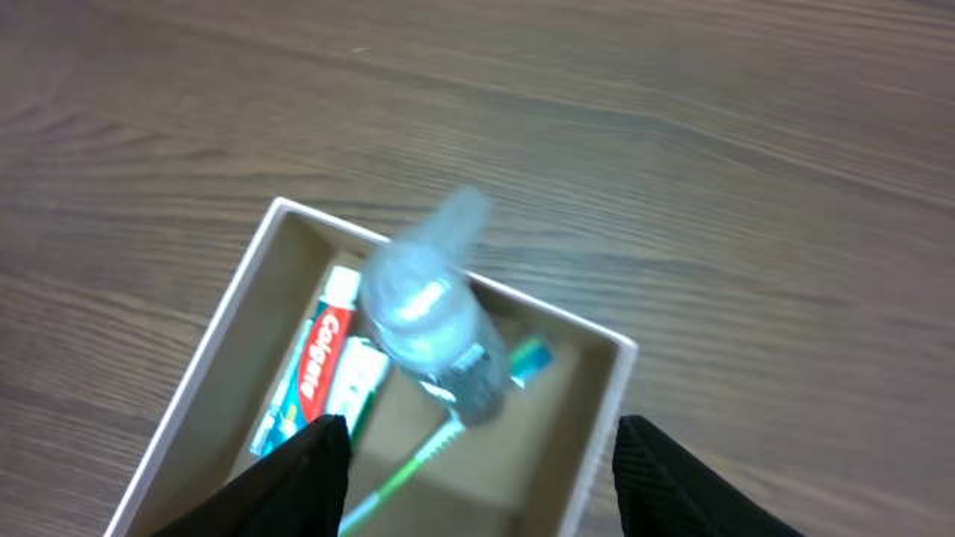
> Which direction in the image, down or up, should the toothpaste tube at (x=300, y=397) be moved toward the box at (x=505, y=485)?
Down
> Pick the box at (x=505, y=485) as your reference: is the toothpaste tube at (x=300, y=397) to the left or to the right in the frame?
Left
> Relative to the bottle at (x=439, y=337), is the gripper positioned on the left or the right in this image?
Right
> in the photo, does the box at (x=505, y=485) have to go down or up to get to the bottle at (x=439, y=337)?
Up
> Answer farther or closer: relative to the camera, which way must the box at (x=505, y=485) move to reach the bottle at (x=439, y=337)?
Closer
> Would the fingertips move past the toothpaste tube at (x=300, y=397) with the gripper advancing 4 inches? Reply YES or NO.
NO
